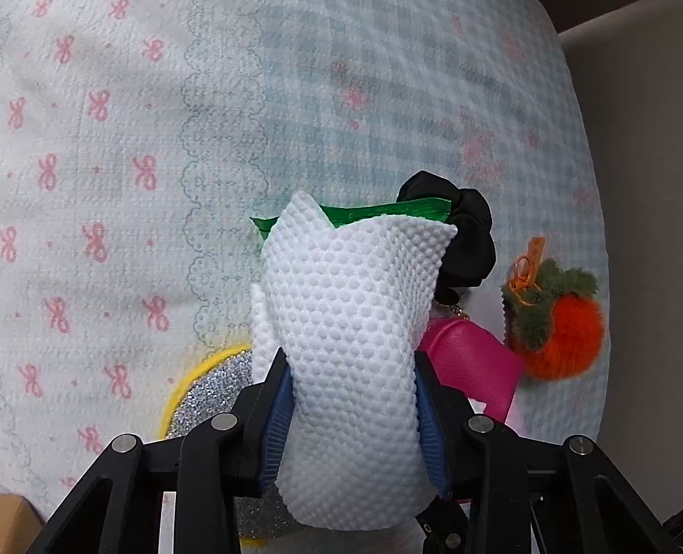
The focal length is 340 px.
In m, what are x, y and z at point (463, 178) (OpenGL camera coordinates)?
(0.084, 0.068, -0.220)

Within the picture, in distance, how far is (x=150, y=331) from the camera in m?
0.14

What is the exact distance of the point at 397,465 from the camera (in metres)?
0.09

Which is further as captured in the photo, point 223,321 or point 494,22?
point 494,22

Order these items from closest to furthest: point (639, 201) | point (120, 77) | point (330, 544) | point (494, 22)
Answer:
point (120, 77), point (330, 544), point (494, 22), point (639, 201)

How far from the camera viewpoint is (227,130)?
0.500ft

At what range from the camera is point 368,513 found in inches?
3.67

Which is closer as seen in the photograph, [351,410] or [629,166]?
[351,410]

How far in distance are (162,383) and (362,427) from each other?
9.7 cm

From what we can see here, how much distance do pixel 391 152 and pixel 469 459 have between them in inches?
6.76

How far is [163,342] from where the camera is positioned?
139mm

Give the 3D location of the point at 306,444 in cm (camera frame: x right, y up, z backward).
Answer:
(-1.2, -5.7, -10.7)

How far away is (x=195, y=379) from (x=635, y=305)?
0.54m

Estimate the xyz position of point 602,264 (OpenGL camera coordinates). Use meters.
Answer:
(0.308, 0.015, -0.323)

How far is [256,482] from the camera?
0.212 feet

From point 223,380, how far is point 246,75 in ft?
0.50

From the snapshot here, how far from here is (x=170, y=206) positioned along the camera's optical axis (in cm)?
14.1

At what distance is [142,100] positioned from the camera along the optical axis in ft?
0.43

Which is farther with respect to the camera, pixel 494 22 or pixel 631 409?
pixel 631 409

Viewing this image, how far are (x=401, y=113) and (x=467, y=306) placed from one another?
132 millimetres

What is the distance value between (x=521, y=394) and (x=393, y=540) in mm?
154

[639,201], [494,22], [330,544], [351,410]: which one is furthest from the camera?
[639,201]

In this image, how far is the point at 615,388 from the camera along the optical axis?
388 millimetres
